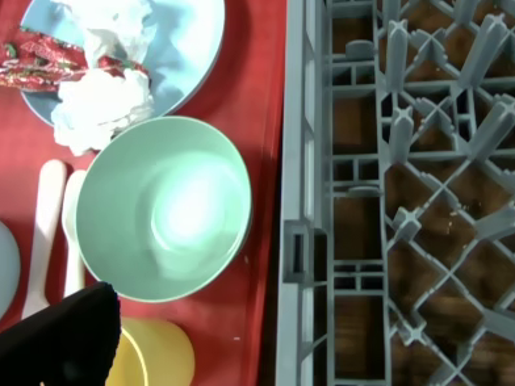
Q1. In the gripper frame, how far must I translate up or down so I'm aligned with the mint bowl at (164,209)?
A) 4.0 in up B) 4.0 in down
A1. B) 4.0 in down

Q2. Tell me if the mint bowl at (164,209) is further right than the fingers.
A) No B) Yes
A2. A) No

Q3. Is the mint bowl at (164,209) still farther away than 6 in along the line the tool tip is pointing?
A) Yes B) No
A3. A) Yes

